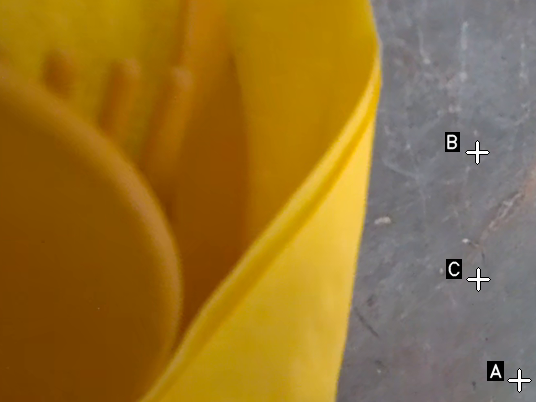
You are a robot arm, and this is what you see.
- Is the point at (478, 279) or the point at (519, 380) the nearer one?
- the point at (478, 279)
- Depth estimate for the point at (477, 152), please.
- approx. 4.4 in
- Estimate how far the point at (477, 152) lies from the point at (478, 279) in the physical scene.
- approx. 1.2 in
